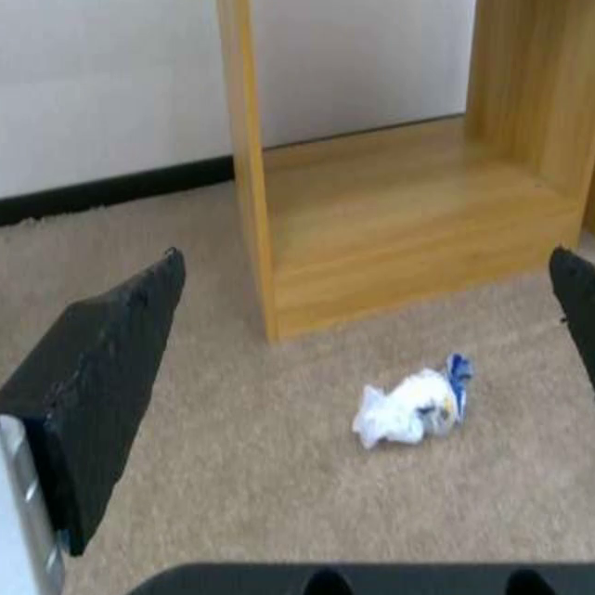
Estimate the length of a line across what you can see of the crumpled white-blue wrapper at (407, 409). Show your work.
Real size ≈ 16.3 cm
Edges: (352, 429), (466, 388)
Apparent size = √((466 − 352)² + (429 − 388)²) = 121 px
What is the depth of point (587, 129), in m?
0.73
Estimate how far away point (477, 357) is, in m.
0.66
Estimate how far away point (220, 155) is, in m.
1.06
